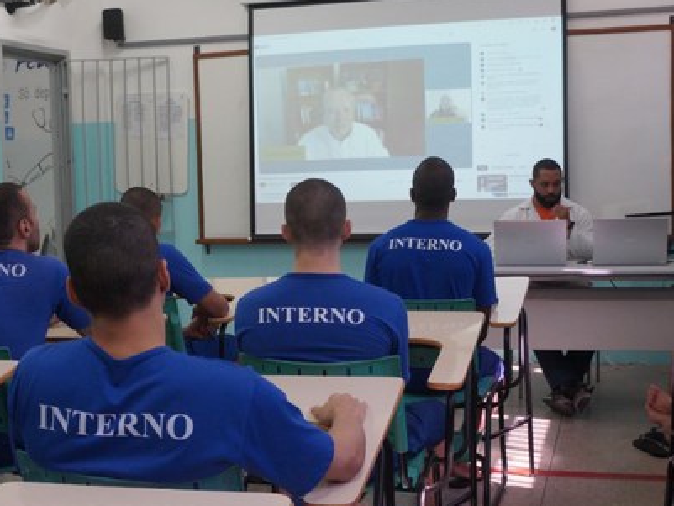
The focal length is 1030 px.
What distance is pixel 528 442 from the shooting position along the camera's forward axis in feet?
14.7

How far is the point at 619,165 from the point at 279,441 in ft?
17.2

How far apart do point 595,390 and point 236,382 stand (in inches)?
175

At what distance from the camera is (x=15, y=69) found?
6.75m

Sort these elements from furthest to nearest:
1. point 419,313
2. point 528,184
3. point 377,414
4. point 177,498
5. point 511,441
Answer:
point 528,184
point 511,441
point 419,313
point 377,414
point 177,498

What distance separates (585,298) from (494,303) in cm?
157

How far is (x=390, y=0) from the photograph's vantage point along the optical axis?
6857 mm

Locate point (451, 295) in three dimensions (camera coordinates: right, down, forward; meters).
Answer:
(0.42, 0.15, 3.79)

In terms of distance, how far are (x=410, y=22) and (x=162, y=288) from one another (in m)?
5.26

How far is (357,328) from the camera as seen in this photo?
9.00 feet

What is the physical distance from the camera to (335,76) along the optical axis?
7.02m

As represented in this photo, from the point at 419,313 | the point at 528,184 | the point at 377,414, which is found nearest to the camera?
the point at 377,414

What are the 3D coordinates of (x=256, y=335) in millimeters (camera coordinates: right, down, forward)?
(-224, 228, 2826)

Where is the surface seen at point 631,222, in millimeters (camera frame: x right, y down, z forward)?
(1454, -148, 5193)

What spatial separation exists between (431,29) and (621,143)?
4.66ft

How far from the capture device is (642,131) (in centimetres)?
649

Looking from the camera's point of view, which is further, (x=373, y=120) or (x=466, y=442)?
(x=373, y=120)

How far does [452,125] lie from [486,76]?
38cm

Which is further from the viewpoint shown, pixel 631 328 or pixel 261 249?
pixel 261 249

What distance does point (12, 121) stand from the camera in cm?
670

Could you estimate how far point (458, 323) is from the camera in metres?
3.24

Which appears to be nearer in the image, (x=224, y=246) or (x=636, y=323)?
(x=636, y=323)

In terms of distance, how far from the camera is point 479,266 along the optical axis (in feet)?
12.2
